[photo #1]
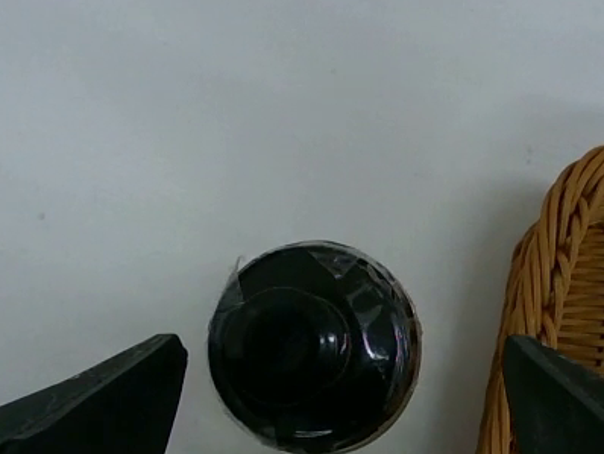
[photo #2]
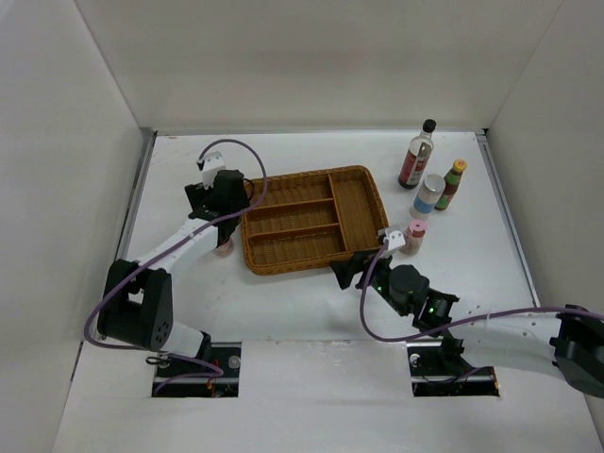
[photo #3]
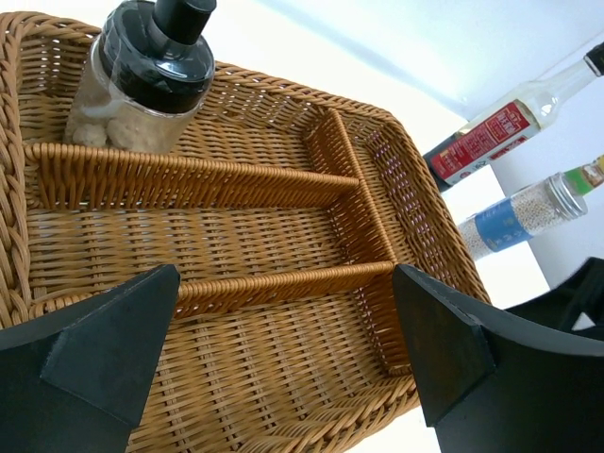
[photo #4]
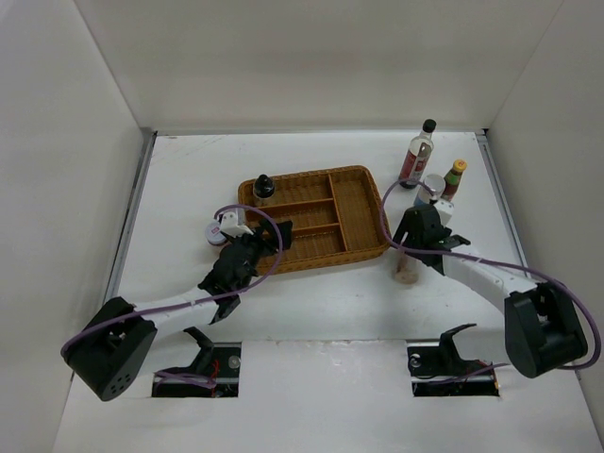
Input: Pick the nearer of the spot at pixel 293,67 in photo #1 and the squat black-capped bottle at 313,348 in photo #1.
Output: The squat black-capped bottle at 313,348 in photo #1
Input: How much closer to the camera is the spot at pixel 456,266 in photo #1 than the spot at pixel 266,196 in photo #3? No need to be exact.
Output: 44 mm
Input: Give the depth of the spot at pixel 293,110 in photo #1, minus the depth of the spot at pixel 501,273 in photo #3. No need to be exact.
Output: -269 mm
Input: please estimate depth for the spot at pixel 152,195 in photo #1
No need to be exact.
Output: 290 mm
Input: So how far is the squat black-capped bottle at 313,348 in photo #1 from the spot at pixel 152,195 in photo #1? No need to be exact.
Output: 181 mm
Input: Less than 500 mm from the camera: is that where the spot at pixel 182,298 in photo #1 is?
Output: Yes
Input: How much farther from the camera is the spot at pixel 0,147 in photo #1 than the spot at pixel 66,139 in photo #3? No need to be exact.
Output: 66 mm
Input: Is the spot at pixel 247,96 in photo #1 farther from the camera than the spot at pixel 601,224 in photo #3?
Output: No
